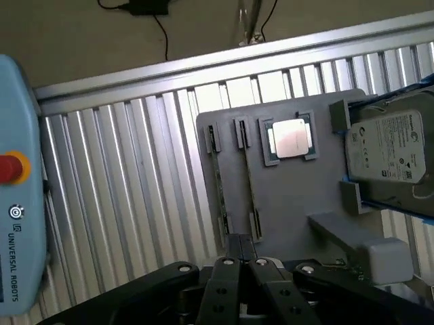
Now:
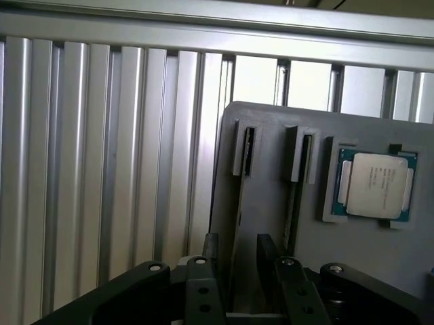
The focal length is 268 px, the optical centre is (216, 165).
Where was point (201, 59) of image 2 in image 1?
[175, 95]
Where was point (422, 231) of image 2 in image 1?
[328, 157]
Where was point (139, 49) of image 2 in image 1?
[140, 99]
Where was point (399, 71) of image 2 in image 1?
[290, 69]
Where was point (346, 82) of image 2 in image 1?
[261, 84]
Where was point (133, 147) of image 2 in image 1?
[151, 155]
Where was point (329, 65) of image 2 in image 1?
[248, 77]
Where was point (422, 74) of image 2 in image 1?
[304, 67]
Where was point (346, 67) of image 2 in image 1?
[258, 76]
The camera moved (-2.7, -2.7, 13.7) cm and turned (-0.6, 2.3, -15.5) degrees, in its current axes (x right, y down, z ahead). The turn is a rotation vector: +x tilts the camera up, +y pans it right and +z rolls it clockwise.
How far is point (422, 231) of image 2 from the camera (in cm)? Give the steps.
Same point in image 1: (328, 157)
Lens distortion: small
Corrected for the turn = (328, 157) rotated by (0.6, -2.3, 15.5) degrees = (314, 183)
Shift in x = 314 - 422 = -108 px
Pixels from centre = 314 - 216 = 98 px
Depth = (focal length × move right - pixels from centre × move ahead) / shift = (268 × (-2.7) - 98 × 13.7) / (-108) = (-723.6 - 1342.6) / (-108) = -2066.2 / (-108) = 19.1 cm
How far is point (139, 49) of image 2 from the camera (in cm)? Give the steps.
Same point in image 1: (140, 99)
Lens distortion: small
Corrected for the turn = (140, 99) rotated by (0.6, -2.3, 15.5) degrees = (149, 76)
Shift in y = 76 - 49 = 27 px
Pixels from centre = 76 - 165 = -89 px
Depth = (focal length × move down - pixels from centre × move ahead) / shift = (268 × (-2.7) - (-89) × 13.7) / 27 = (-723.6 - (-1219.3)) / 27 = 495.7 / 27 = 18.4 cm
